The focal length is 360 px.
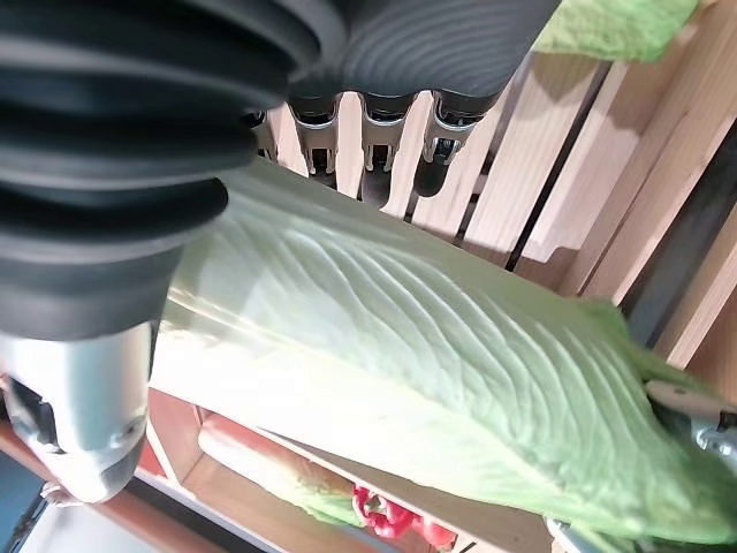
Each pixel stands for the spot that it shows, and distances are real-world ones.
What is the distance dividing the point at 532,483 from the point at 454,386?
0.04m

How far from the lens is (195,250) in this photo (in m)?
0.08

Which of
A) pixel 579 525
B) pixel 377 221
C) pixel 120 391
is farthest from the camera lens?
pixel 579 525

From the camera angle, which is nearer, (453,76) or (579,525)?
(453,76)

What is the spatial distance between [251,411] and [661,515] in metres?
0.13

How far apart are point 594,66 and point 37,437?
0.48 metres

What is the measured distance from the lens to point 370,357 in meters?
0.10

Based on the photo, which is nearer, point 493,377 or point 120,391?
point 120,391

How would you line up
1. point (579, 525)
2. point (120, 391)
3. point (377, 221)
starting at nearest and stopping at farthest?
point (120, 391)
point (377, 221)
point (579, 525)

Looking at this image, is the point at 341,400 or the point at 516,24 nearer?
the point at 516,24

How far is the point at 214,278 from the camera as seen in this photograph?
8.2cm

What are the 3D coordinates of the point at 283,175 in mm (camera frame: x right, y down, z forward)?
(-17, -31, 96)

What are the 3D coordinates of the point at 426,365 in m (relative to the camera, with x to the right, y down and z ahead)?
(0.021, 0.020, 0.100)

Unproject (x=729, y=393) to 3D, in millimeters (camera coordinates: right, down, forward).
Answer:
(315, 82, 299)

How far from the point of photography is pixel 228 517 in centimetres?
71.3

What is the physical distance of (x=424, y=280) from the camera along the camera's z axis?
0.10 m

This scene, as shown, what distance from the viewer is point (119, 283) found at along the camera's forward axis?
6.1cm

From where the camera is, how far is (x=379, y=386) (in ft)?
0.33

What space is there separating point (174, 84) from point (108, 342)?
0.04m

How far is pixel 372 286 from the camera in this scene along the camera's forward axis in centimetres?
9.4

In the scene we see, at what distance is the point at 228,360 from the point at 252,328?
0.01 m

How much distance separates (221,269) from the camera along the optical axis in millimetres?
82

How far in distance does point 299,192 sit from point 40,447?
0.08m
